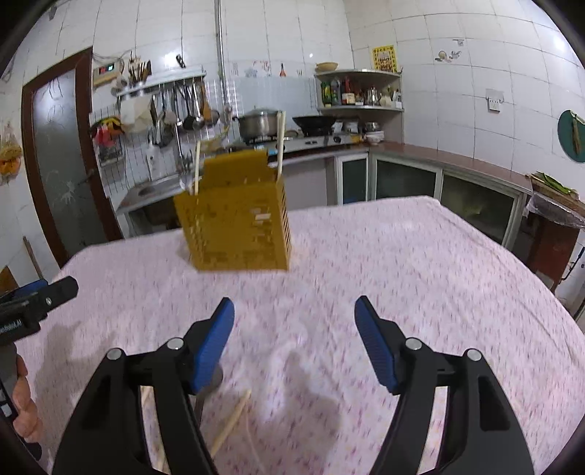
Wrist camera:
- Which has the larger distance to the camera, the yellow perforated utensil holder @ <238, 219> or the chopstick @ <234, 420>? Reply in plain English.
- From the camera's viewpoint, the farther of the yellow perforated utensil holder @ <238, 219> and the chopstick @ <234, 420> is the yellow perforated utensil holder.
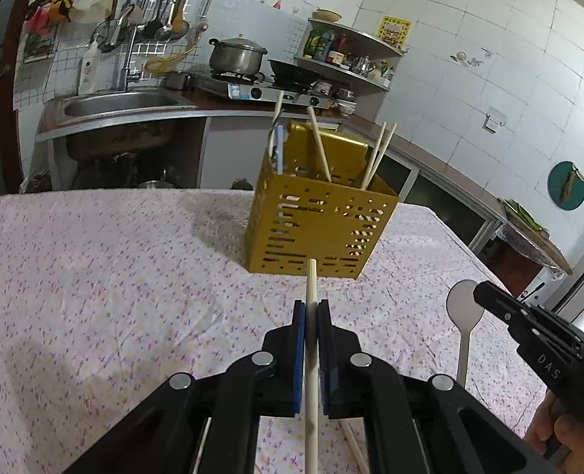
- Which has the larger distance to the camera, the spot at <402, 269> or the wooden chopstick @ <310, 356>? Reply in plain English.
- From the camera's viewpoint, the farther of the spot at <402, 269> and the wooden chopstick @ <310, 356> is the spot at <402, 269>.
